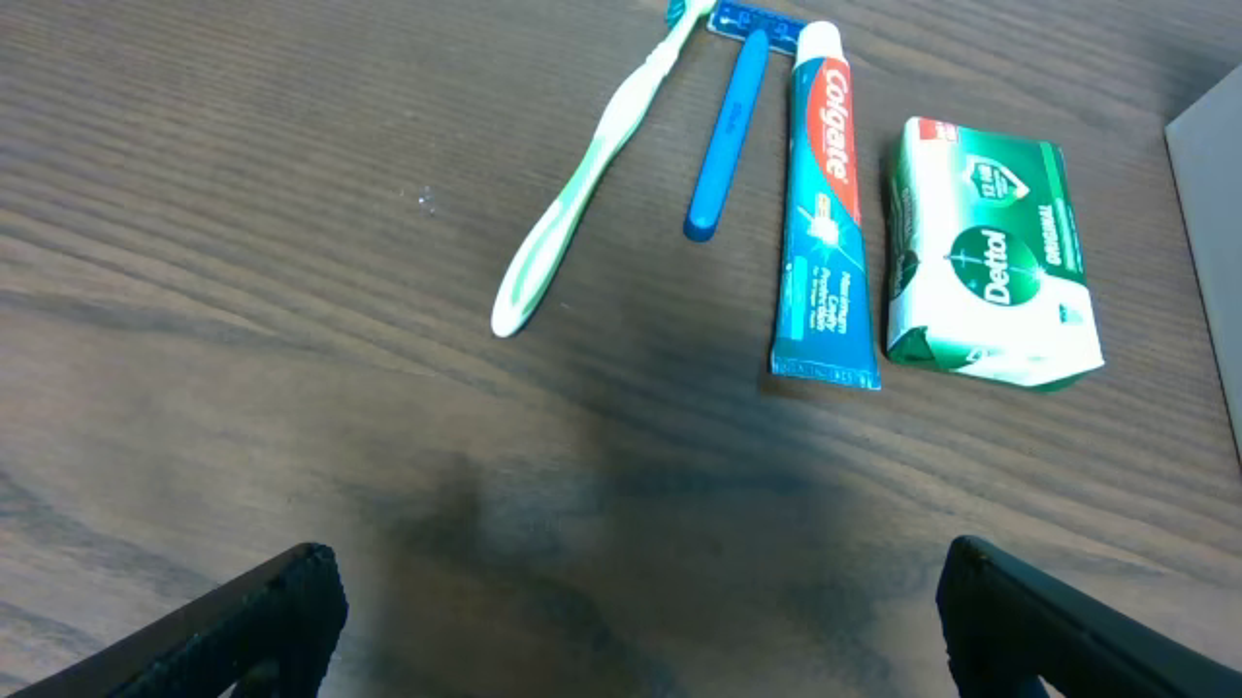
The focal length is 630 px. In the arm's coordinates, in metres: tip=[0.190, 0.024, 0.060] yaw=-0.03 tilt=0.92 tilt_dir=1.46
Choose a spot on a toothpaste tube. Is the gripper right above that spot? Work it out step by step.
Toothpaste tube: pixel (821, 348)
Where the gripper would land: (588, 609)
Offset right in the image ≈ 0.066 m
Offset up in the image ≈ 0.073 m
Image right, in the arm's axes = (cos(yaw), sin(yaw)) = (cos(-0.03), sin(-0.03)) = (1.000, -0.030)
Image up, in the arm's axes = (-sin(yaw), cos(yaw)) = (0.030, 1.000)
Move = offset right × image right + offset up × image up = 0.066 × (1.000, -0.030) + 0.073 × (0.030, 1.000) = (0.068, 0.071) m
Target = tip + move = (0.190, 0.024) + (0.068, 0.071) = (0.258, 0.095) m
Distance to move = √(0.068² + 0.071²) = 0.098 m
Lined up (within 0.02 m)? 0.098 ≥ 0.02, so no
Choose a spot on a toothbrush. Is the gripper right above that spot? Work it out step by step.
Toothbrush: pixel (536, 260)
Where the gripper would land: (588, 609)
Offset right in the image ≈ -0.020 m
Offset up in the image ≈ 0.096 m
Image right, in the arm's axes = (cos(yaw), sin(yaw)) = (cos(-0.03), sin(-0.03)) = (1.000, -0.030)
Image up, in the arm's axes = (-sin(yaw), cos(yaw)) = (0.030, 1.000)
Move = offset right × image right + offset up × image up = -0.020 × (1.000, -0.030) + 0.096 × (0.030, 1.000) = (-0.017, 0.097) m
Target = tip + move = (0.190, 0.024) + (-0.017, 0.097) = (0.173, 0.121) m
Distance to move = √((-0.017)² + 0.097²) = 0.098 m
Lined up (within 0.02 m)? 0.098 ≥ 0.02, so no
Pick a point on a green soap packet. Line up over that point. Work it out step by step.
Green soap packet: pixel (990, 299)
Where the gripper would land: (588, 609)
Offset right in the image ≈ 0.112 m
Offset up in the image ≈ 0.083 m
Image right, in the arm's axes = (cos(yaw), sin(yaw)) = (cos(-0.03), sin(-0.03)) = (1.000, -0.030)
Image up, in the arm's axes = (-sin(yaw), cos(yaw)) = (0.030, 1.000)
Move = offset right × image right + offset up × image up = 0.112 × (1.000, -0.030) + 0.083 × (0.030, 1.000) = (0.114, 0.080) m
Target = tip + move = (0.190, 0.024) + (0.114, 0.080) = (0.304, 0.104) m
Distance to move = √(0.114² + 0.080²) = 0.139 m
Already lined up (within 0.02 m)? 0.139 ≥ 0.02, so no
